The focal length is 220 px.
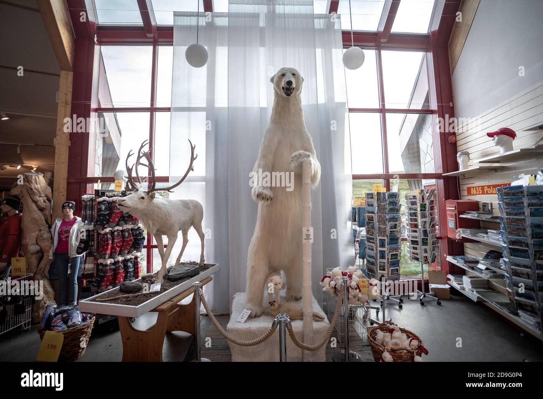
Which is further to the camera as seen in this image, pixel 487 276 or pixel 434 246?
pixel 434 246

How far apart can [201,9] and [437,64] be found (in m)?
4.12

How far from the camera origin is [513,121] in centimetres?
246

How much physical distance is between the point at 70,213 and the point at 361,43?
5359mm

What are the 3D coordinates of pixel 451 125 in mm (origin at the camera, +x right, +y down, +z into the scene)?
(3065, -1271, 3684)

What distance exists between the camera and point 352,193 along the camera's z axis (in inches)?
137

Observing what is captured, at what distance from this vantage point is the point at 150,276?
2109 mm

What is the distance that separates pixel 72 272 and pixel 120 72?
331cm

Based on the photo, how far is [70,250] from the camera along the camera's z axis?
8.91 feet

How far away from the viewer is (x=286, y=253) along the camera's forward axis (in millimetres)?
1996

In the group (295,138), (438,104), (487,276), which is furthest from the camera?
(438,104)

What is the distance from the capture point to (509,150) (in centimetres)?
242

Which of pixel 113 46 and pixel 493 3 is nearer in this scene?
pixel 493 3

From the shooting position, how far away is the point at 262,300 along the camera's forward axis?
2.02 m

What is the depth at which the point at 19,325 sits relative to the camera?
2.70 meters

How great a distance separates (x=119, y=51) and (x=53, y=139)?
6.16 feet

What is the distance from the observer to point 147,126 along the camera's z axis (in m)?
3.68

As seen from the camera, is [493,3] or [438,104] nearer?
[493,3]

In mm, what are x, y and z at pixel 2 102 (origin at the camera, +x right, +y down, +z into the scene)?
(-4082, -1479, 3277)

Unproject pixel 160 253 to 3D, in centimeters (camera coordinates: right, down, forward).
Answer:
(-113, 55, 220)

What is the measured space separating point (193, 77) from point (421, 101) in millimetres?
3952

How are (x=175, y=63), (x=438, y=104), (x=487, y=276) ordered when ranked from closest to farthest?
(x=487, y=276) < (x=175, y=63) < (x=438, y=104)

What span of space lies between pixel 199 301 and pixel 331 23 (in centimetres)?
393
